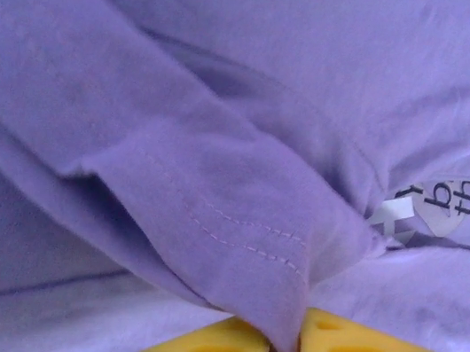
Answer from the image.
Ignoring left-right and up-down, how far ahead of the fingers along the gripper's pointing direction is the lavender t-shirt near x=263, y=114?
Approximately 5.8 centimetres.
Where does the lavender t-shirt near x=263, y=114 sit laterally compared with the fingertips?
Left by 0.9 centimetres.
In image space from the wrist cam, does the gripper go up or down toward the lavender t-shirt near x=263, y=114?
Up.
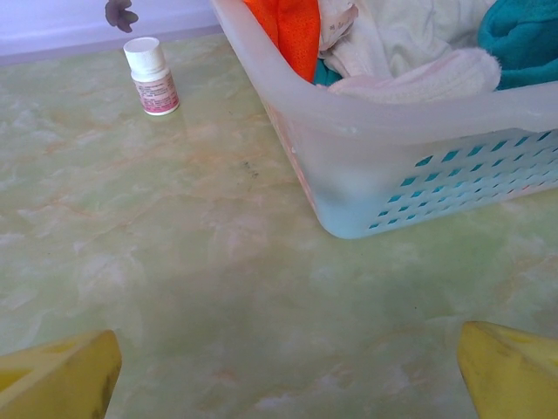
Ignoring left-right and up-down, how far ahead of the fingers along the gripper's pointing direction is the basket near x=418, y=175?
Approximately 5.4 centimetres.
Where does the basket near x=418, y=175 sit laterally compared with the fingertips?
Right by 5.1 centimetres.
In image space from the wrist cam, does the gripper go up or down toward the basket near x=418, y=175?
Up.
